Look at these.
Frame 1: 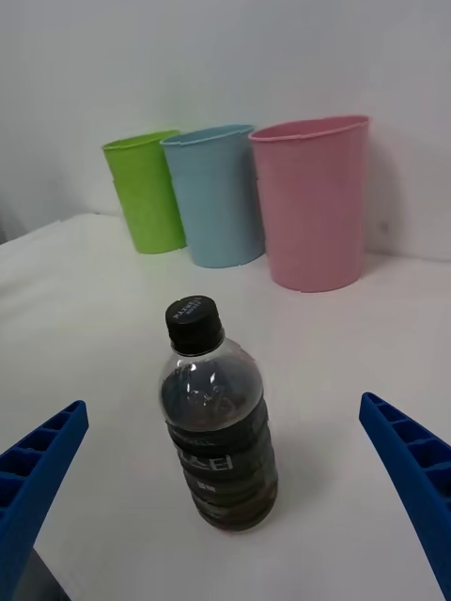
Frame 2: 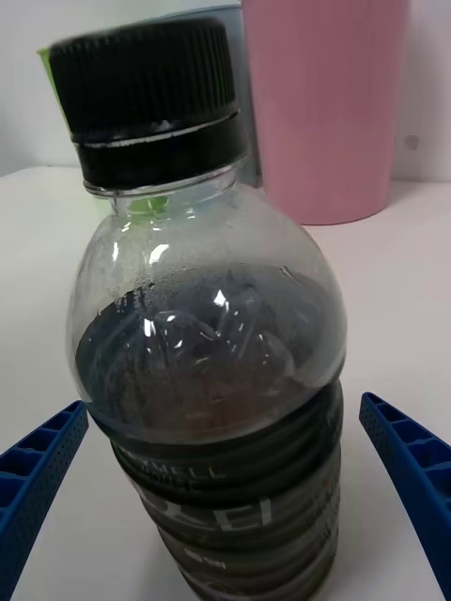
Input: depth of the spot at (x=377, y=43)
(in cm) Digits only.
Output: 32.1
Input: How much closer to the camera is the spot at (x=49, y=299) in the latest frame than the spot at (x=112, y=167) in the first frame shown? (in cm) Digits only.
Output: 35.7
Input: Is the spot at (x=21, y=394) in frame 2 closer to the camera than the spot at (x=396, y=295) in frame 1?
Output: Yes.
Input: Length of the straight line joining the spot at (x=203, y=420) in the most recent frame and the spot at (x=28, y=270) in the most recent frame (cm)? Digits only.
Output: 43.3
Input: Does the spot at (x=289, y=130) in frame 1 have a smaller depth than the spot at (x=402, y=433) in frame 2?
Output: No.
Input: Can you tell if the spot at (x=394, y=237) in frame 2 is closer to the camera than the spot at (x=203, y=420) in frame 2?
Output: No.
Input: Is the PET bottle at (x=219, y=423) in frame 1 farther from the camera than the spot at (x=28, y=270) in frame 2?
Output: No.
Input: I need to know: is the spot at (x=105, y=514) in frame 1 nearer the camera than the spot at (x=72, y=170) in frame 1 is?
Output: Yes.
